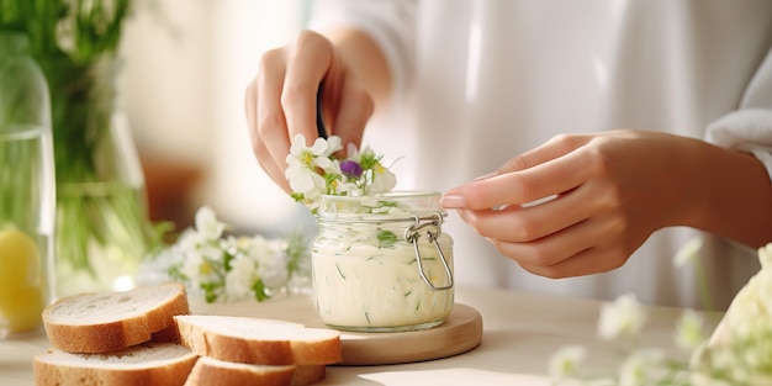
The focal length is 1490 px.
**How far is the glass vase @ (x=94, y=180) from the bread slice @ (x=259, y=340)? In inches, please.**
roughly 20.7 inches

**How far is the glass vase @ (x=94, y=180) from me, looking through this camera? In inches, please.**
It's about 52.0 inches away.

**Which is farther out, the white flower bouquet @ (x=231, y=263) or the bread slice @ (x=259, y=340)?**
That's the white flower bouquet.

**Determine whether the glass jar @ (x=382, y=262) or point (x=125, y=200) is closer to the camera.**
The nearer one is the glass jar @ (x=382, y=262).

